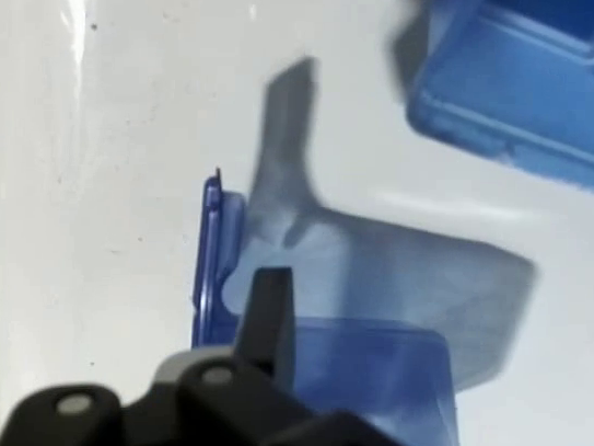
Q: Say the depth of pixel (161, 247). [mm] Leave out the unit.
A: 228
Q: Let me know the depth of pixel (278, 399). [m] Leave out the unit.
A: 0.111
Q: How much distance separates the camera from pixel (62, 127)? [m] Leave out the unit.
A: 0.206
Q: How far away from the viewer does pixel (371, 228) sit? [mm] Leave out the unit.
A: 227
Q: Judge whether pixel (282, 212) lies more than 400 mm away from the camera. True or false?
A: False.
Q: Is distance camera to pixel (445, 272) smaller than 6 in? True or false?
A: False.
